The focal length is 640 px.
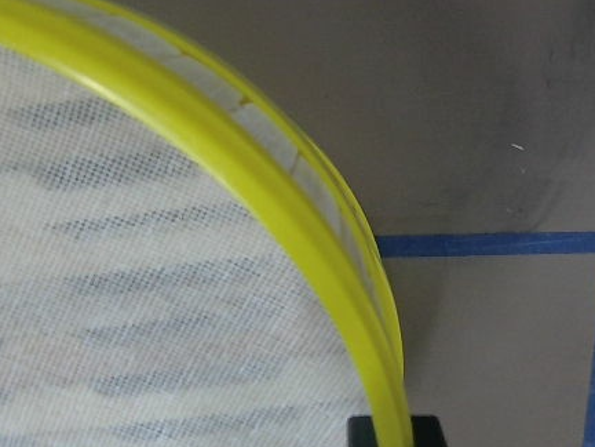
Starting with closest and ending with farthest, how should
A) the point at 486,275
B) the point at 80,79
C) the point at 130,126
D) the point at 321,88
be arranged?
the point at 80,79 < the point at 130,126 < the point at 321,88 < the point at 486,275

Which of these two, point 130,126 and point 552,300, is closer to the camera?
point 130,126

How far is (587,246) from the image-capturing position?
0.878 feet

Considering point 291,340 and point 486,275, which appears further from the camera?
point 486,275

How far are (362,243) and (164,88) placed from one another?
0.220 ft

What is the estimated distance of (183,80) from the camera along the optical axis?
0.11 m

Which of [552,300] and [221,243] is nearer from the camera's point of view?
[221,243]

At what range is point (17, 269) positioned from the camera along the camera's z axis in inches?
6.28

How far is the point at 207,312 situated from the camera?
15.6 centimetres

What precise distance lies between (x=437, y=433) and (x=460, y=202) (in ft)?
0.45

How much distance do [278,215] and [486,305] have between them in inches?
7.55

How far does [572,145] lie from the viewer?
255mm

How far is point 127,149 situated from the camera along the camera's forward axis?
5.73 inches

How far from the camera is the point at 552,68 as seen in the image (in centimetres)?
24.7

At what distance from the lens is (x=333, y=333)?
15.1 centimetres

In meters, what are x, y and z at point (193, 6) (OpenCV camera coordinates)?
(-0.039, -0.083, 0.246)

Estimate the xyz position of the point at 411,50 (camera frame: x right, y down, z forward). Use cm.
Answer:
(4.5, -6.8, 24.7)

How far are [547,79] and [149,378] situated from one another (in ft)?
0.62

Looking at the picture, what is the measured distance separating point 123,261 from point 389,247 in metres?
0.14

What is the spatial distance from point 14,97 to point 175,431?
8.9 cm

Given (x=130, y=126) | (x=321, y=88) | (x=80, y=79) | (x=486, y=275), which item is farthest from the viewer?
(x=486, y=275)

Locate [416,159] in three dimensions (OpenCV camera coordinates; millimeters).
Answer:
(49, -26, 259)

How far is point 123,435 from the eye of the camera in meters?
0.17
